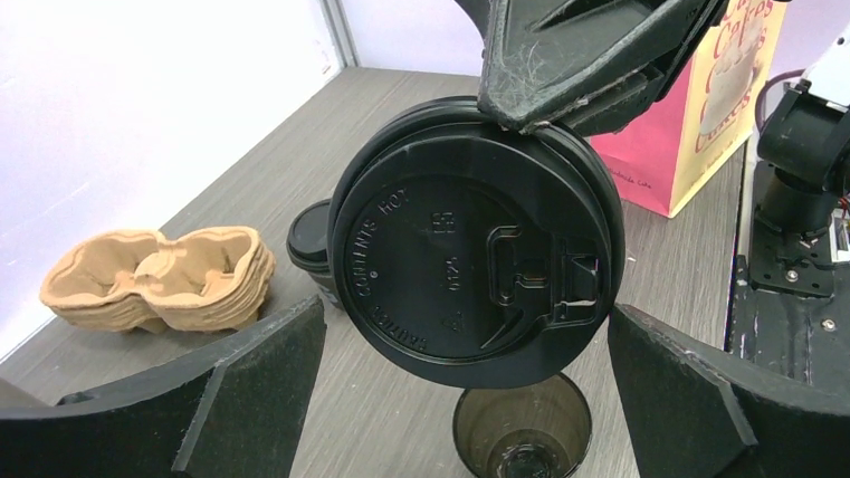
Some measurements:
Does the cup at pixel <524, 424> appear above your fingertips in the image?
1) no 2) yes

1) no

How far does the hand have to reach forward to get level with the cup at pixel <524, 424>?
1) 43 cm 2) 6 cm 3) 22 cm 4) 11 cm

2) 6 cm

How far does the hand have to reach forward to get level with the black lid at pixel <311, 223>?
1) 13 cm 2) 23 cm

2) 23 cm

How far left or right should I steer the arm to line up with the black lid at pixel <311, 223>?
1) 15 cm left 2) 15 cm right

1) 15 cm left

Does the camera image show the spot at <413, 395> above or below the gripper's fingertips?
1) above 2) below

2) below

